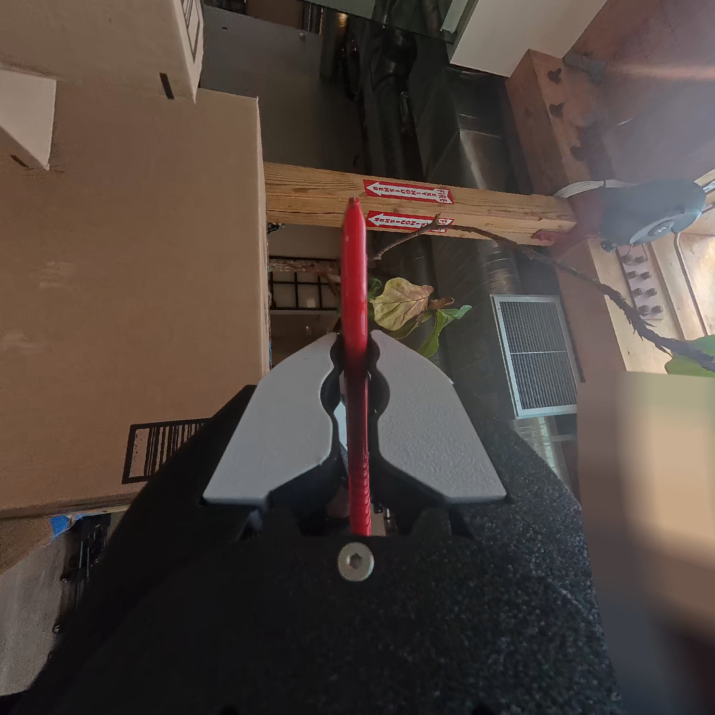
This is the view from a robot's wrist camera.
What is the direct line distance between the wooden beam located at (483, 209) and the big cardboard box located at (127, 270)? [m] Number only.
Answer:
1.660
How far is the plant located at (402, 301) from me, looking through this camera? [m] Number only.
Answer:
1.141
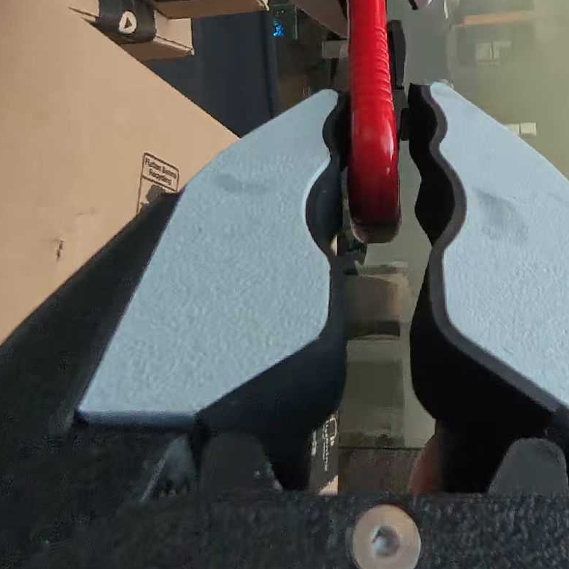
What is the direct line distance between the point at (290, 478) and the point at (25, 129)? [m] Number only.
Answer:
0.132
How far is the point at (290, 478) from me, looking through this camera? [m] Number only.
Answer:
0.133
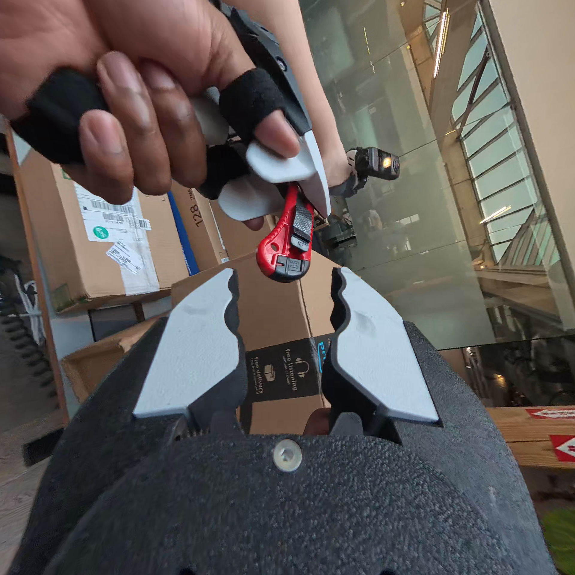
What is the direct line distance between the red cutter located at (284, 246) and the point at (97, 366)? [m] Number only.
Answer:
0.455
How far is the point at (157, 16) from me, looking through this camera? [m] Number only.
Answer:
0.098
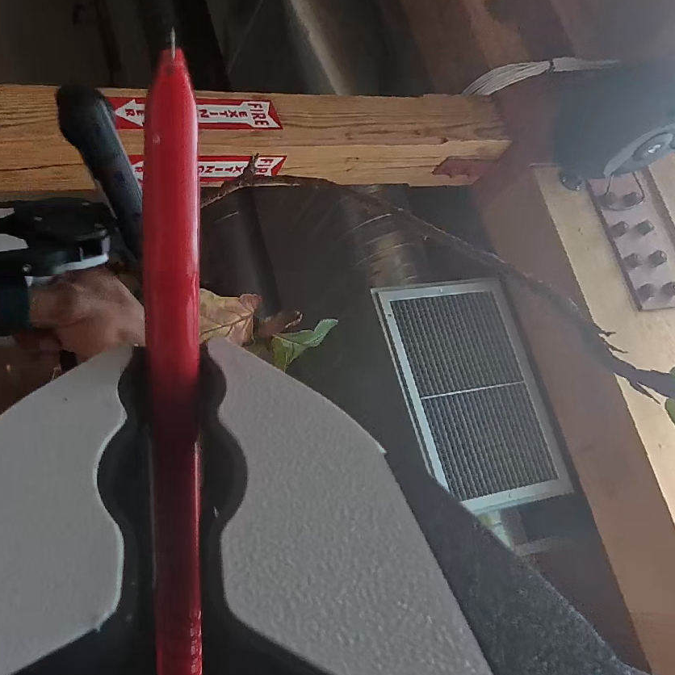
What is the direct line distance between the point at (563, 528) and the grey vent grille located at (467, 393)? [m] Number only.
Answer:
0.542
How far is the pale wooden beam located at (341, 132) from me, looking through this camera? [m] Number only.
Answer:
1.852
